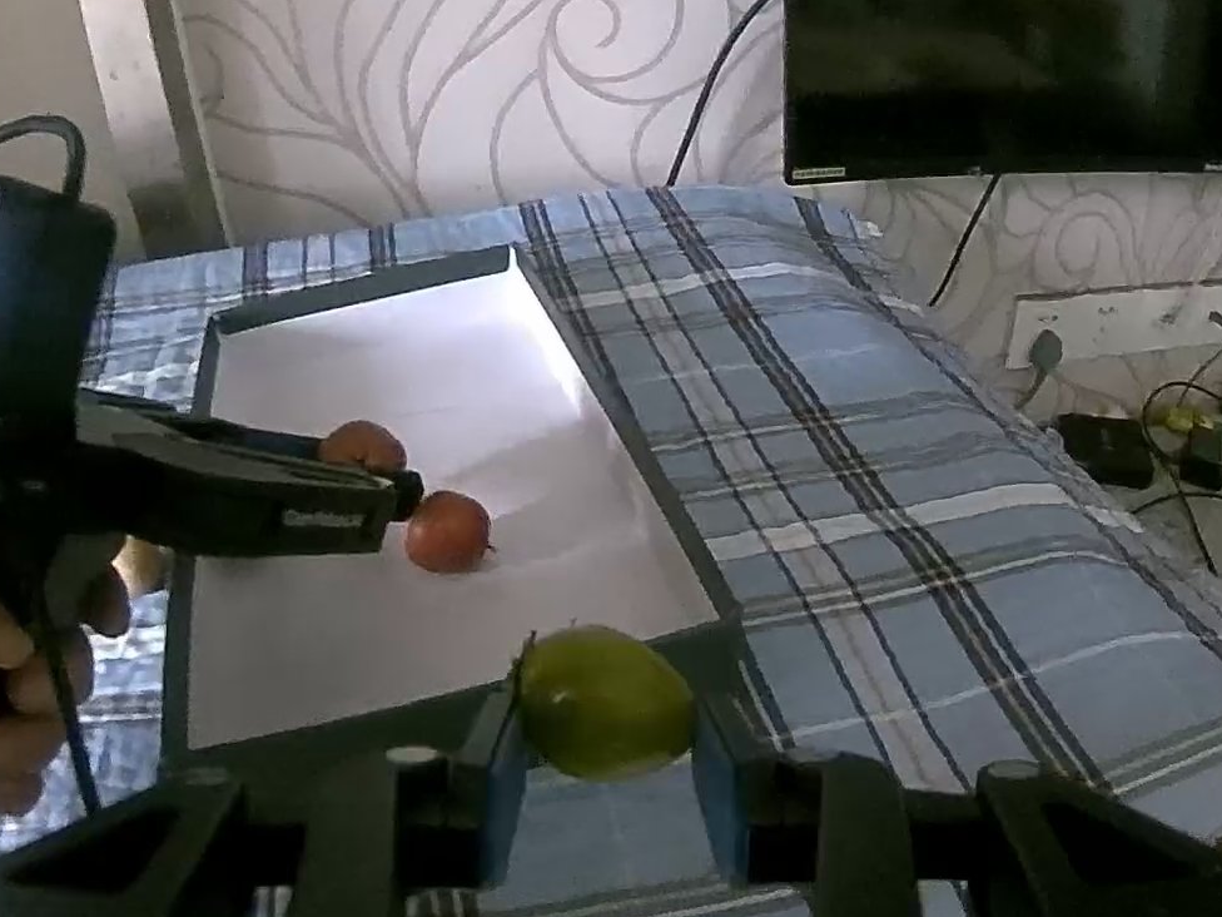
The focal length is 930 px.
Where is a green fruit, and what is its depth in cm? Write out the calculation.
Position in the image: (604, 704)
Edge pixels: (597, 625), (614, 780)
Size in pixels = √((614 − 597)² + (780 − 625)²) = 156 px
True size ≈ 2.5 cm
Depth = focal length × true size / size in pixels = 930 × 2.5 / 156 = 14.9 cm
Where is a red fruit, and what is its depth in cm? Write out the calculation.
Position in the image: (451, 529)
Edge pixels: (406, 532), (488, 532)
Size in pixels = 488 − 406 = 82 px
True size ≈ 3.0 cm
Depth = focal length × true size / size in pixels = 930 × 3.0 / 82 = 34.0 cm
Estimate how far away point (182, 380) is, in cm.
49.4
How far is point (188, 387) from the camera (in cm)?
48.6
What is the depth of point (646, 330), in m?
0.491
